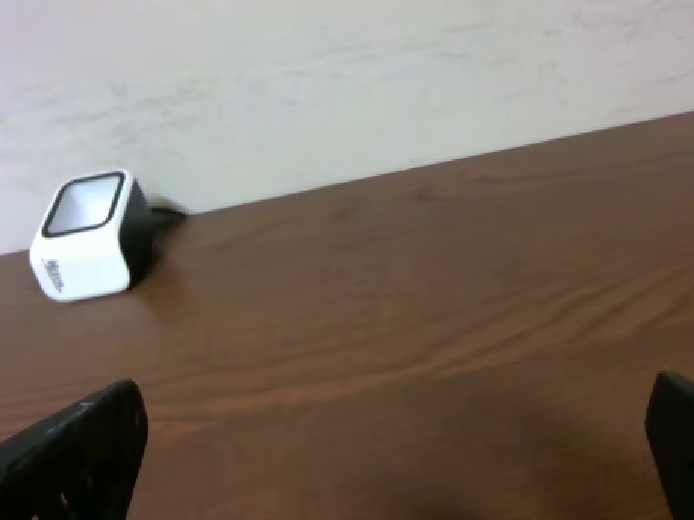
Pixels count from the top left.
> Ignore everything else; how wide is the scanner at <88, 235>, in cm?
About 12.4 cm.
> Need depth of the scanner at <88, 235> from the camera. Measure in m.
About 0.449 m.
